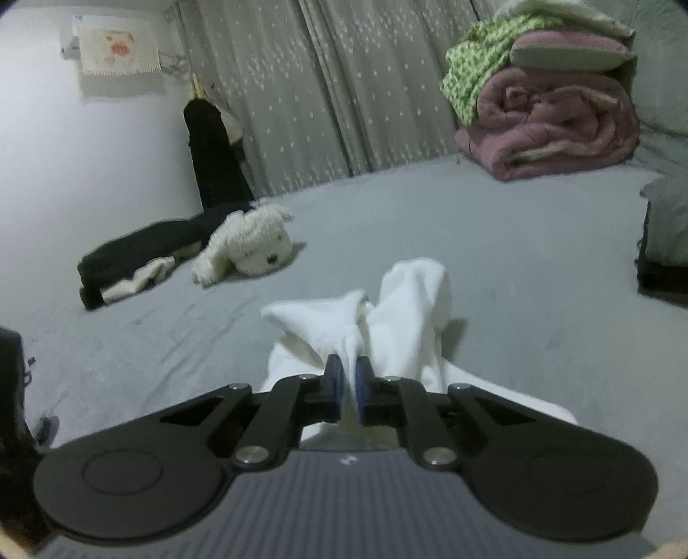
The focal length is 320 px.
Could you check which is nearer to the camera, point x=207, y=449 or point x=133, y=193? Tell me briefly.
It's point x=207, y=449.
In the actual world, point x=207, y=449 is how far from point x=133, y=193 in mm? Tell me briefly.
Somewhere around 2151 millimeters.
Range to point x=462, y=270 in mm? Tell me briefly.
366 millimeters, roughly.
How far from the camera would you say point x=122, y=75 is in mm? Tell me briefly.
I'd estimate 1413 millimeters.
what is distance of point x=586, y=225 to the camera
Give it in mm. Tell me briefly.
Its depth is about 367 millimeters.
Work out how far point x=525, y=150 is from the camera's viewpoint. Give it in mm. Tell me briefly.
The depth is 632 millimeters.
How far off is point x=192, y=79 from whoever took this picture in mm? Tell me briefly.
The depth is 1968 millimeters.
Point x=586, y=225 from point x=122, y=75, distance in mm? Tell me briefly.
About 2534 millimeters apart.
